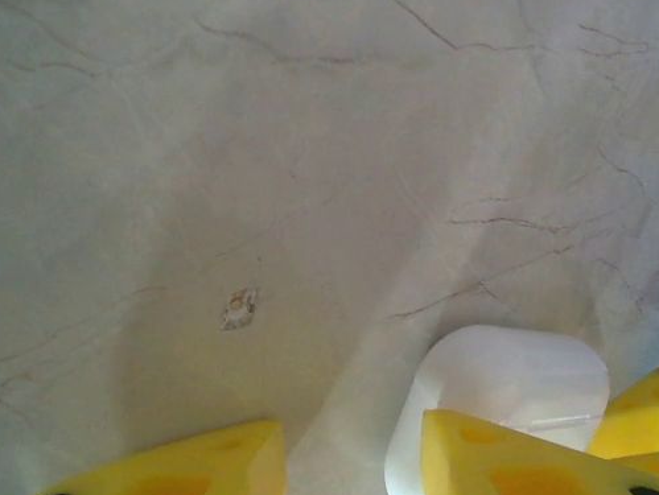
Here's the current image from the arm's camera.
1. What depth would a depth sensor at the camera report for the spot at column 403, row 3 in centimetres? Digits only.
7.6
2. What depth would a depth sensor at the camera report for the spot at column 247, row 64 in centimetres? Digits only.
6.6
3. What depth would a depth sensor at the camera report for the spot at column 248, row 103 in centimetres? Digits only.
6.8
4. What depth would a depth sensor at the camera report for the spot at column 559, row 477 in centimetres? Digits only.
6.8
